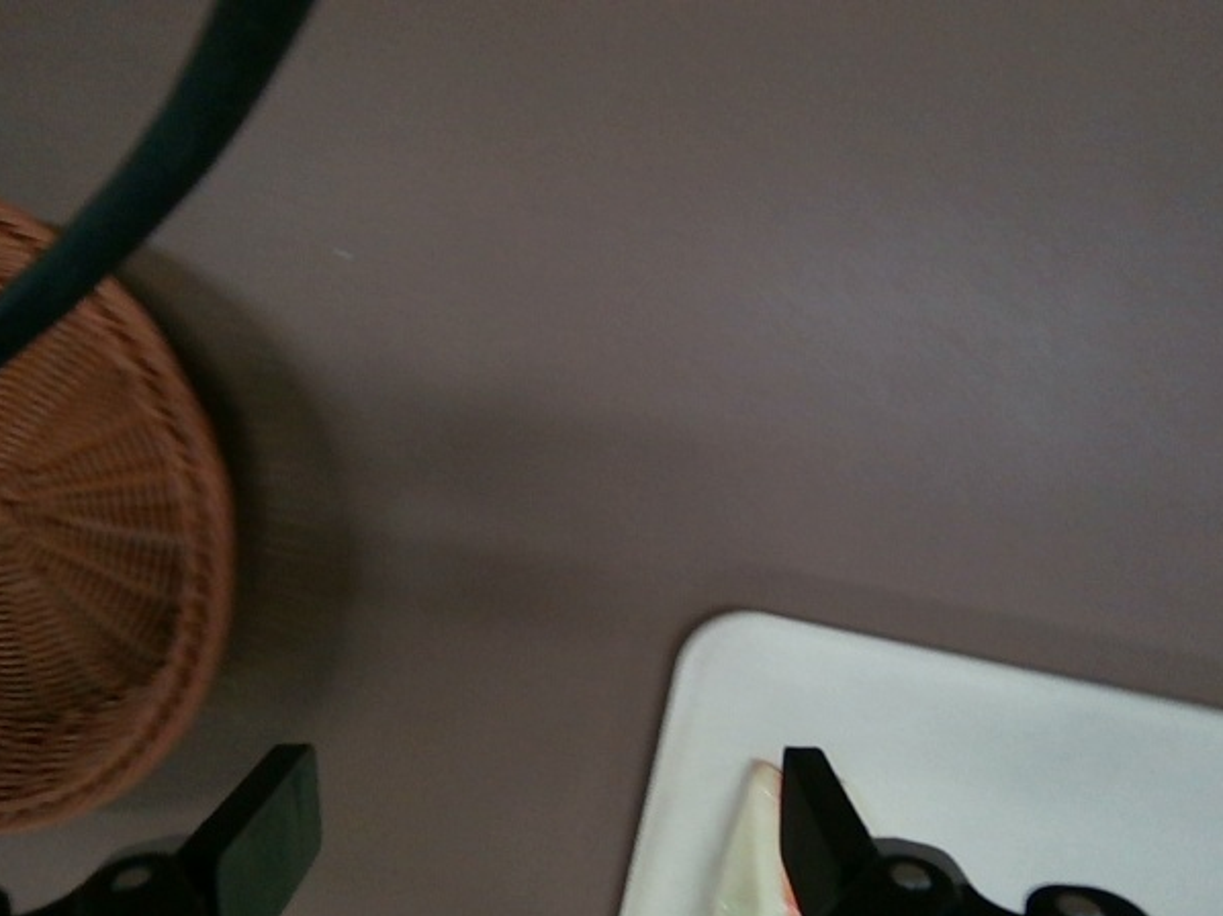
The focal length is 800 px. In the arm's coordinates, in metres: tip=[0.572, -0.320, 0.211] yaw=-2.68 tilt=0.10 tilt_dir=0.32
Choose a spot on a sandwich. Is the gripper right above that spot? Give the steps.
Sandwich: pixel (741, 867)
Spot straight below the gripper: (628, 546)
Offset right in the image: about 0.053 m
Offset up in the image: about -0.160 m
Image right, in the arm's axes = (cos(yaw), sin(yaw)) = (cos(-2.68), sin(-2.68)) = (-0.895, -0.445)
Image up, in the arm's axes = (-sin(yaw), cos(yaw)) = (0.445, -0.895)
Move = offset right * image right + offset up * image up = 0.053 * (-0.895, -0.445) + (-0.160) * (0.445, -0.895) = (-0.119, 0.120) m
New position = tip + move = (0.572, -0.320) + (-0.119, 0.120) = (0.453, -0.200) m
Distance to move = sqrt((-0.119)^2 + 0.120^2) = 0.169 m
Lined up (within 0.02 m)? 0.169 >= 0.02, so no
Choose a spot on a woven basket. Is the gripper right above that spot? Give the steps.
Woven basket: pixel (68, 596)
Spot straight below the gripper: (628, 546)
Offset right in the image: about -0.272 m
Offset up in the image: about -0.023 m
Image right, in the arm's axes = (cos(yaw), sin(yaw)) = (cos(-2.68), sin(-2.68)) = (-0.895, -0.445)
Image up, in the arm's axes = (-sin(yaw), cos(yaw)) = (0.445, -0.895)
Move = offset right * image right + offset up * image up = -0.272 * (-0.895, -0.445) + (-0.023) * (0.445, -0.895) = (0.233, 0.142) m
New position = tip + move = (0.572, -0.320) + (0.233, 0.142) = (0.805, -0.178) m
Distance to move = sqrt(0.233^2 + 0.142^2) = 0.273 m
Lined up (within 0.02 m)? 0.273 >= 0.02, so no
